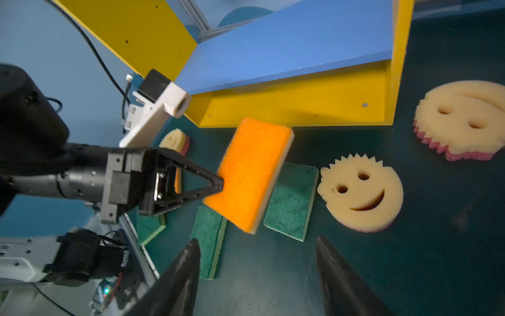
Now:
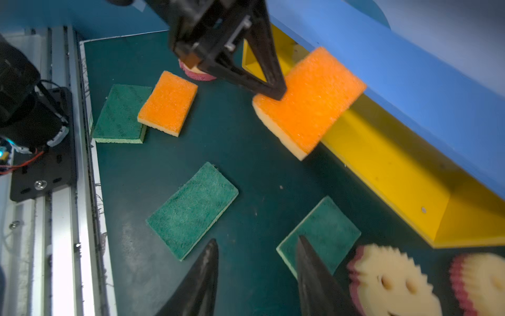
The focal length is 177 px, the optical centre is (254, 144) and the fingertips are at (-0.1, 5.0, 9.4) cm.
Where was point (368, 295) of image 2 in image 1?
[329, 208]
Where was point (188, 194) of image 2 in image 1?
[196, 235]
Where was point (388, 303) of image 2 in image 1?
[348, 201]
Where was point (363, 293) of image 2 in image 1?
[329, 209]
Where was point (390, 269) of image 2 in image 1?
[341, 176]
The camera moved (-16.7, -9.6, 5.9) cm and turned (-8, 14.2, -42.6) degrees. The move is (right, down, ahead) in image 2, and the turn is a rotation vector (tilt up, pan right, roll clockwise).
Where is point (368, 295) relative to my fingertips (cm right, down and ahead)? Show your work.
Match in image 1: (329, 208)
Lens distortion: small
Corrected for the turn = (329, 208) rotated by (8, -14.2, 42.6) degrees = (234, 197)
Shift in x = 234 - 368 = -134 px
Pixels from centre = 234 - 254 = -20 px
Depth = (focal length * move right - pixels from centre * move ahead) / shift = (177 * (-16.7) - (-20) * 5.9) / (-134) = (-2955.9 - (-118)) / (-134) = -2837.9 / (-134) = 21.2 cm
Right of the camera: about 13.6 cm
Down from the camera: about 17.0 cm
Offset = (right, down, depth) - fingertips = (13.6, 17.0, 21.2) - (-0.1, 5.0, 9.4) = (13.7, 12.0, 11.8) cm
Would the fingertips close on that exact spot? no
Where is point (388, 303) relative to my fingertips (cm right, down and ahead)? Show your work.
Match in image 1: (348, 201)
Lens distortion: small
Corrected for the turn = (348, 201) rotated by (8, -14.2, 42.6) degrees = (251, 202)
Shift in x = 251 - 388 = -137 px
Pixels from centre = 251 - 254 = -3 px
Depth = (focal length * move right - pixels from centre * move ahead) / shift = (177 * (-16.7) - (-3) * 5.9) / (-137) = (-2955.9 - (-17.7)) / (-137) = -2938.2 / (-137) = 21.4 cm
Right of the camera: about 16.2 cm
Down from the camera: about 18.0 cm
Offset = (right, down, depth) - fingertips = (16.2, 18.0, 21.4) - (-0.1, 5.0, 9.4) = (16.3, 13.0, 12.0) cm
Would the fingertips close on that exact spot? no
